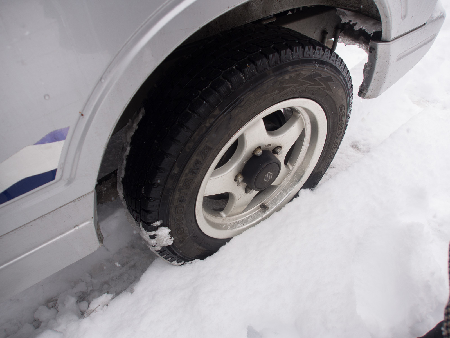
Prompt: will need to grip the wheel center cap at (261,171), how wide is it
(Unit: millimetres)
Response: 98mm

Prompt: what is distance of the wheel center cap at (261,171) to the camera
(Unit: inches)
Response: 31.5in

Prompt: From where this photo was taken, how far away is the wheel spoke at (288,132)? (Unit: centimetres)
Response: 84.2cm

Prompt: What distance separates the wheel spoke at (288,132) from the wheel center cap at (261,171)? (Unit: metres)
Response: 0.129m

